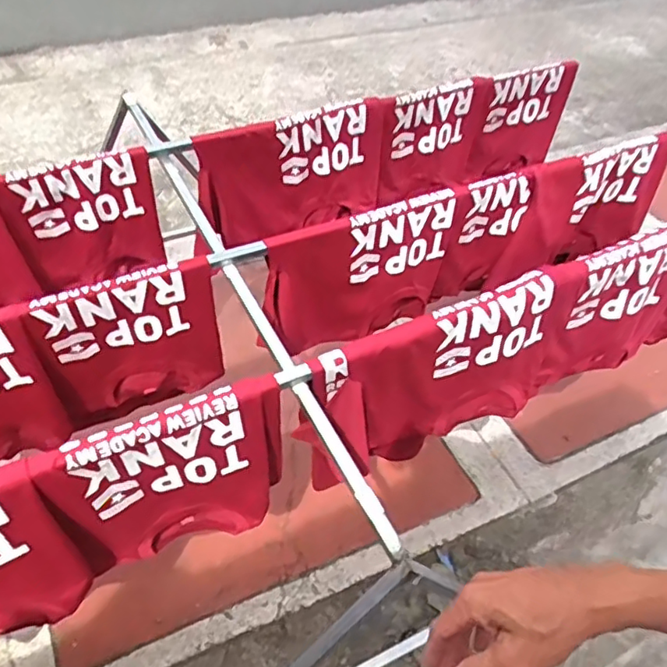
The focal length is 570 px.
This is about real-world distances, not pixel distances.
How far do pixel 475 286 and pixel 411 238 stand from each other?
14.19 inches

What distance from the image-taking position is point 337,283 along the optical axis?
120.5cm

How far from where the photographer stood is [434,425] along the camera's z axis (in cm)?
116.9

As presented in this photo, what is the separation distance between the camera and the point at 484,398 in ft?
3.767

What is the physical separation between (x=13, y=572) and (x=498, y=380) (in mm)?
869

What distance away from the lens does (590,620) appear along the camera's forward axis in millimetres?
403

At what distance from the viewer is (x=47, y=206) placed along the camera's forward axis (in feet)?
3.897

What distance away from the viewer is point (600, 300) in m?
1.146

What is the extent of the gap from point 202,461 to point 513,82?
4.340ft

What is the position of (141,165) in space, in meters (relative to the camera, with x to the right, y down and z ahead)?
(-0.407, -0.356, 1.210)

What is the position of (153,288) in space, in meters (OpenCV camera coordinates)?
(-0.305, -0.076, 0.970)

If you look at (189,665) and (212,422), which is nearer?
(212,422)

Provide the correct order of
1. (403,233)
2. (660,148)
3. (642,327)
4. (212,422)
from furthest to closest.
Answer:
1. (660,148)
2. (642,327)
3. (403,233)
4. (212,422)

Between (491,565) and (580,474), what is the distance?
1.317ft

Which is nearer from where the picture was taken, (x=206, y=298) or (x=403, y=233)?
(x=206, y=298)

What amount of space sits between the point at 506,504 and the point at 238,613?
77.0 cm

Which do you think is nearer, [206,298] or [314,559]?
[206,298]

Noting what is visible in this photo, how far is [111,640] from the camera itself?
3.960 ft

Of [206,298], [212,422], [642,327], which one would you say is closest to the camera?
[212,422]

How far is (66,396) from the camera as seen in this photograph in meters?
1.092

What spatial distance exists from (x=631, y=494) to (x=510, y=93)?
1.198 meters

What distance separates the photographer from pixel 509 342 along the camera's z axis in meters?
1.044

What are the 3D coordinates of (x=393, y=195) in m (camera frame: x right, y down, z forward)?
(0.174, -0.397, 1.649)
